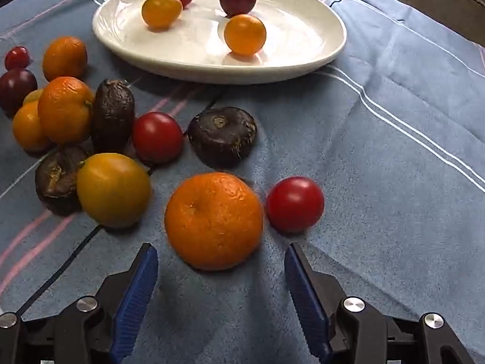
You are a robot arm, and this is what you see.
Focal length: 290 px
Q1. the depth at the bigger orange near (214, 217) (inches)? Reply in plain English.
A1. The bigger orange near (214, 217) is at a depth of 4.6 in.

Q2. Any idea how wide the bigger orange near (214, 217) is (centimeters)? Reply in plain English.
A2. The bigger orange near (214, 217) measures 4.3 cm across.

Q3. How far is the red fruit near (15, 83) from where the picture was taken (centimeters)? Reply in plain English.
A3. The distance between the lens and the red fruit near (15, 83) is 17.4 cm.

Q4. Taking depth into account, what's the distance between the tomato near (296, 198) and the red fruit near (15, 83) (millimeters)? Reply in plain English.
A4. The 3D distance between the tomato near (296, 198) and the red fruit near (15, 83) comes to 220 mm.

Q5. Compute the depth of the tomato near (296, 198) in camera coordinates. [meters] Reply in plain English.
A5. From the viewpoint of this photo, the tomato near (296, 198) is 0.137 m away.

